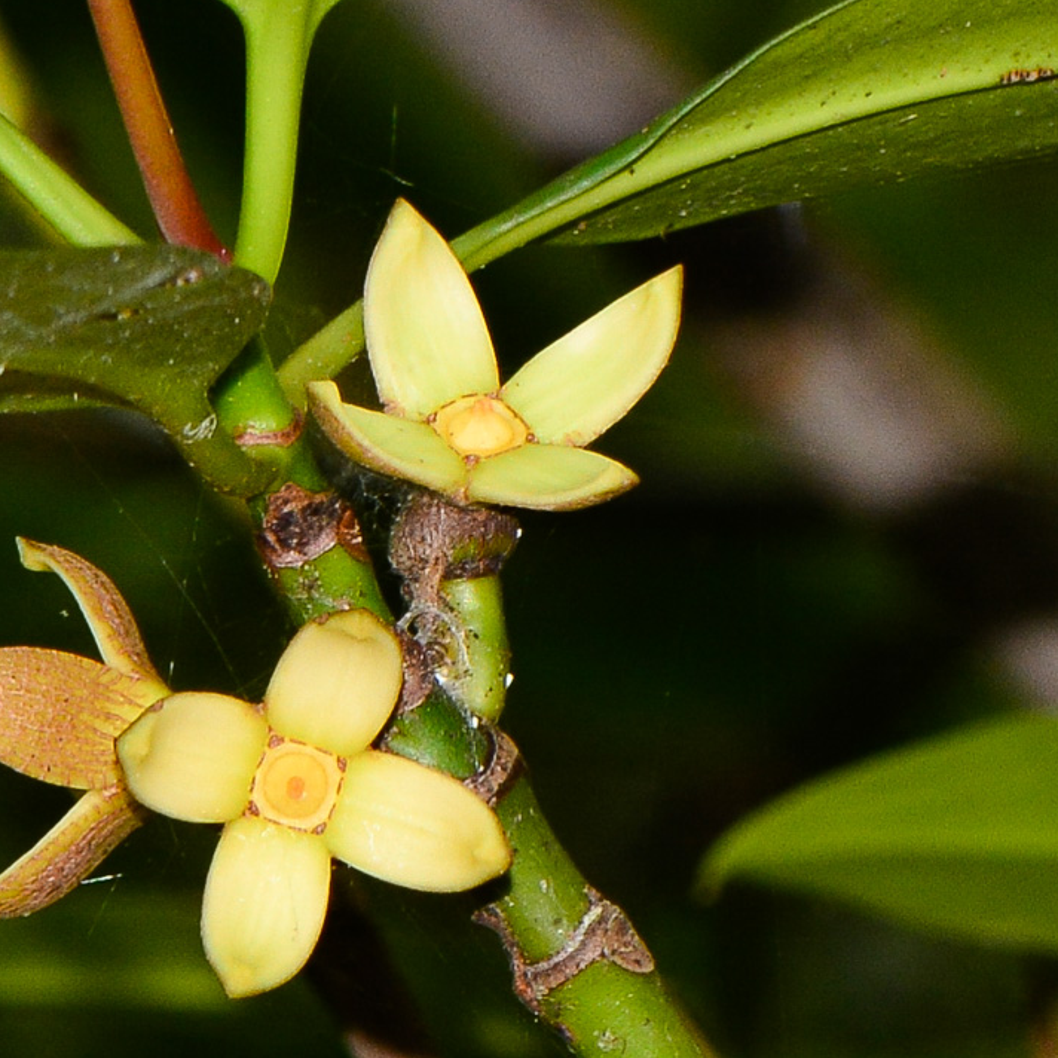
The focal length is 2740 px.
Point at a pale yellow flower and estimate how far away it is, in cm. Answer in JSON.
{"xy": [303, 795], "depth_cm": 15.9}
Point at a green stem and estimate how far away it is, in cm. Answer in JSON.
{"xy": [269, 140], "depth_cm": 17.3}
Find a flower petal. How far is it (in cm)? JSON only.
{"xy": [40, 711], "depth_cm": 15.9}
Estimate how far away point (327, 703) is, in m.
0.154
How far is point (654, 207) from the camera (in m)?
0.174
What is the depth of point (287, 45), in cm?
17.7
